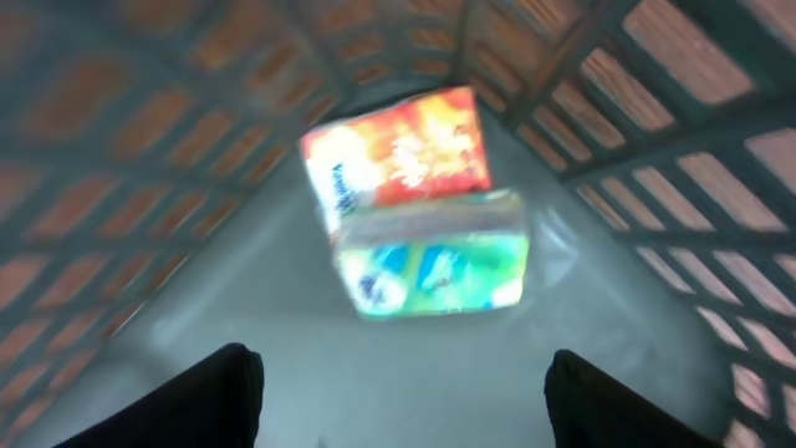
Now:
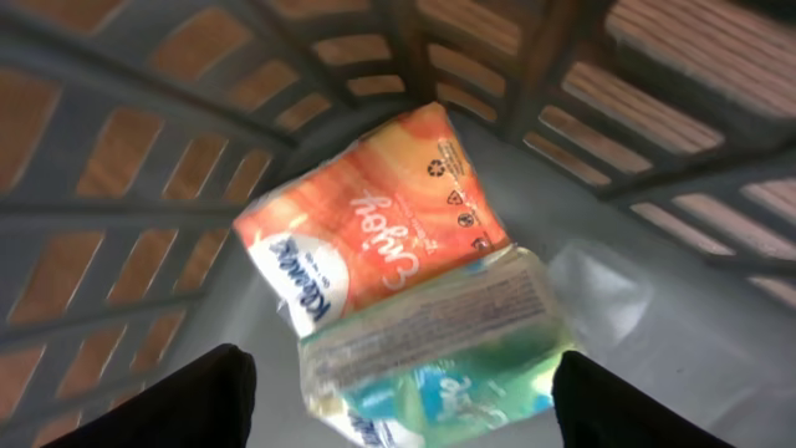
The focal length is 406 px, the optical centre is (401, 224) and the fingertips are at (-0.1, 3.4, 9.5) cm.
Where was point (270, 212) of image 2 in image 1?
[330, 136]
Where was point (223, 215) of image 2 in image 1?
[294, 133]
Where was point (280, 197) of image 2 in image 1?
[342, 127]
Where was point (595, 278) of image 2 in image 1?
[543, 239]
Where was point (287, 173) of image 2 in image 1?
[345, 112]
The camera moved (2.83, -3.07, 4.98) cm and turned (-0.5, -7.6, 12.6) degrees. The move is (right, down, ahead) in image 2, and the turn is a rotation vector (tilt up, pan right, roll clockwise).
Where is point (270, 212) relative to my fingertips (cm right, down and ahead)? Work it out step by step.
Match in image 1: (330, 136)
Lens distortion: small
Without the rotation = (330, 136) rotated by (0.5, 7.6, -12.6) degrees = (367, 145)
Parallax in x = 367 - 270 = 97 px
Pixels from centre = 367 - 401 = -34 px
Depth = (focal length * move right - pixels from centre * move ahead) / parallax = (406 * 2.83 - (-34) * 4.98) / 97 = (1148.98 - (-169.32)) / 97 = 1318.3 / 97 = 13.6 cm
Right of the camera = (x - centre x) * depth / focal length = (270 - 401) * 13.6 / 406 = -4.4 cm
Down from the camera = (y - centre y) * depth / focal length = (212 - 224) * 13.6 / 406 = -0.4 cm
From the fingertips = (right, down, depth) - fingertips = (-4.4, -0.4, 13.6) - (-0.1, 3.4, 9.5) = (-4.3, -3.8, 4.1) cm
Would closing now pinch that exact spot? no
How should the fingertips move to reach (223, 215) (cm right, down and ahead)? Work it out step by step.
Match in image 1: (294, 133)
Lens distortion: small
Without the rotation = (294, 133) rotated by (0.5, 7.6, -12.6) degrees = (332, 151)
Parallax in x = 332 - 223 = 109 px
Pixels from centre = 332 - 401 = -69 px
Depth = (focal length * move right - pixels from centre * move ahead) / parallax = (406 * 2.83 - (-69) * 4.98) / 109 = (1148.98 - (-343.62)) / 109 = 1492.6 / 109 = 13.7 cm
Right of the camera = (x - centre x) * depth / focal length = (223 - 401) * 13.7 / 406 = -6.0 cm
Down from the camera = (y - centre y) * depth / focal length = (215 - 224) * 13.7 / 406 = -0.3 cm
From the fingertips = (right, down, depth) - fingertips = (-6.0, -0.3, 13.7) - (-0.1, 3.4, 9.5) = (-5.9, -3.7, 4.2) cm
Would closing now pinch that exact spot? no
